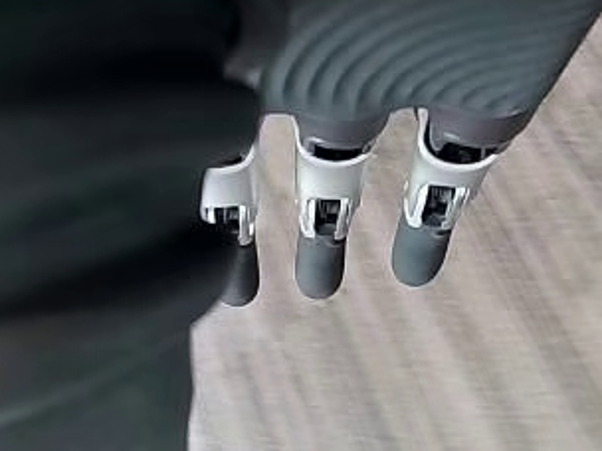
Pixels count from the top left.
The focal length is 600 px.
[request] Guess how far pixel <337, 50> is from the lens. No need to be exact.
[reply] 8 cm
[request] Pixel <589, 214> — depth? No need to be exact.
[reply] 60 cm
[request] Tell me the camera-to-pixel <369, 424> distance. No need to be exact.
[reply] 63 cm
